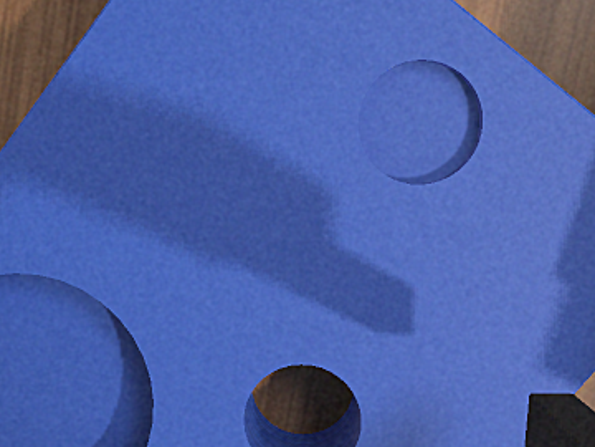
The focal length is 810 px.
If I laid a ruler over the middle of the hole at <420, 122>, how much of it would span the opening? 2.3 cm
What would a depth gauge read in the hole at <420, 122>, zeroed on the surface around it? 0.3 cm
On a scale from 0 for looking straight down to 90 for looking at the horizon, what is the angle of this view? 6 deg
